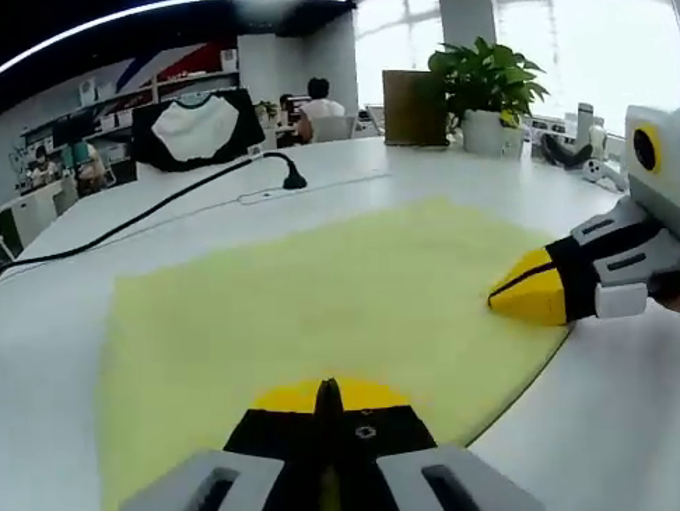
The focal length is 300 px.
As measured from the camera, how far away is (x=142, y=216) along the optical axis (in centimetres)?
32.3

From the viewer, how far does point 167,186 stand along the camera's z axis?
577 millimetres

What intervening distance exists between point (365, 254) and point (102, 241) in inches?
13.77

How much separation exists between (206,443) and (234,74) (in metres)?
5.321

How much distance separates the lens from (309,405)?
8.3cm

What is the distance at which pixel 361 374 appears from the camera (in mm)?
129

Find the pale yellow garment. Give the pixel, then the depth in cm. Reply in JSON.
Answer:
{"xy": [336, 293], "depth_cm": 19.0}

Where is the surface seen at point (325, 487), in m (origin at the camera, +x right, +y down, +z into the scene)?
(-0.004, 0.075, 0.073)

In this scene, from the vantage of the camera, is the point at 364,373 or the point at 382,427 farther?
the point at 364,373

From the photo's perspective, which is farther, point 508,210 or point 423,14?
point 423,14

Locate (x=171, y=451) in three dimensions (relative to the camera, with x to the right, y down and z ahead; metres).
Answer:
(-0.068, 0.081, 0.086)

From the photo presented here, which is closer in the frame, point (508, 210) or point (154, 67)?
point (508, 210)

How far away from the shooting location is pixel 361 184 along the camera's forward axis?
0.447m

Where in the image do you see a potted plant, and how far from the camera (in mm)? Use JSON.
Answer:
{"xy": [484, 90], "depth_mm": 679}

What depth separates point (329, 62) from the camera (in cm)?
419.1

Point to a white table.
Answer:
(28, 378)

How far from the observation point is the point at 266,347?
0.146 m

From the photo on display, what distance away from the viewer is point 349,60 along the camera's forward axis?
3.780m

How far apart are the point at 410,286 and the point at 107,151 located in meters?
5.401

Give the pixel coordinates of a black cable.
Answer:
[160,203]

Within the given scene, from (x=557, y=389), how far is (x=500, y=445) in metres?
0.046
